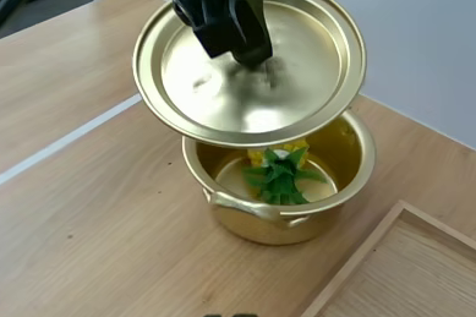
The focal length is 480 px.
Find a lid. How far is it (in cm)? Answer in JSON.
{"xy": [213, 99], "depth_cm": 34.2}
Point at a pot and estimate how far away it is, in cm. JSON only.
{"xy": [342, 147], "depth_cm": 45.5}
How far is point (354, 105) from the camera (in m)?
0.57
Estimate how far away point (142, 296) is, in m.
0.38
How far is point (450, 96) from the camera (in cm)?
51.2
